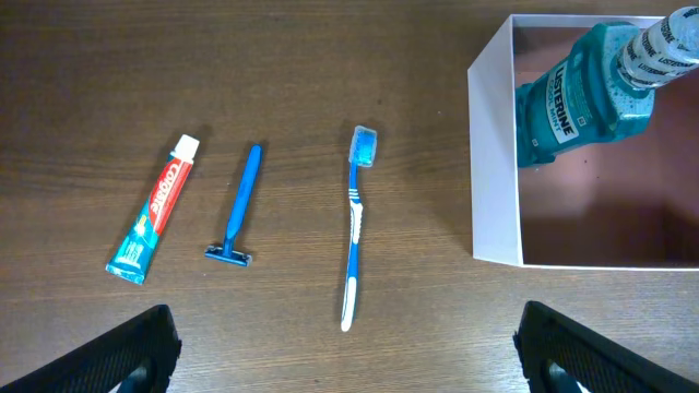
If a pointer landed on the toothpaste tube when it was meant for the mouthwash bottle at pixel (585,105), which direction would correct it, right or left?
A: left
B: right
B
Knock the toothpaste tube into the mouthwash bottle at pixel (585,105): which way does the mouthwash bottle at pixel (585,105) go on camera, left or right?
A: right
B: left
A
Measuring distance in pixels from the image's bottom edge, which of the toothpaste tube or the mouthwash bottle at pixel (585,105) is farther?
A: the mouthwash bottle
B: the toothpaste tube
A
